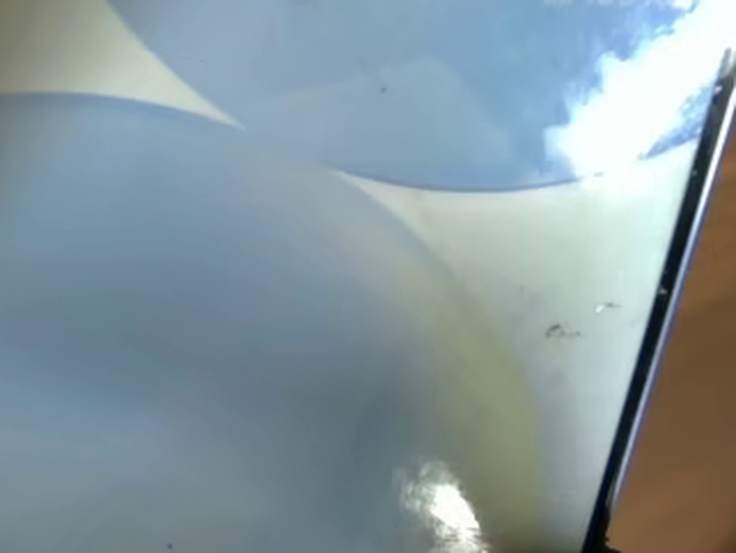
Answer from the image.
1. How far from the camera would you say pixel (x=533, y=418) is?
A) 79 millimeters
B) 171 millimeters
A
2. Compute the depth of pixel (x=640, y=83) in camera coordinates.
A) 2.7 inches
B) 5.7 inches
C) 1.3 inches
A
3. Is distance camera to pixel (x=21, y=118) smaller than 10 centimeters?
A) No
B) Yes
B
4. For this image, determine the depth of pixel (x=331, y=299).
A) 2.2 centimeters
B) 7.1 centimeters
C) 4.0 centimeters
B
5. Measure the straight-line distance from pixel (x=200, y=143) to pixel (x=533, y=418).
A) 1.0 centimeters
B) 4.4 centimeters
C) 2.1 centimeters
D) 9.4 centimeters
B
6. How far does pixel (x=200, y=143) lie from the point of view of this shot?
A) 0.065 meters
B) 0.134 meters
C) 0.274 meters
A
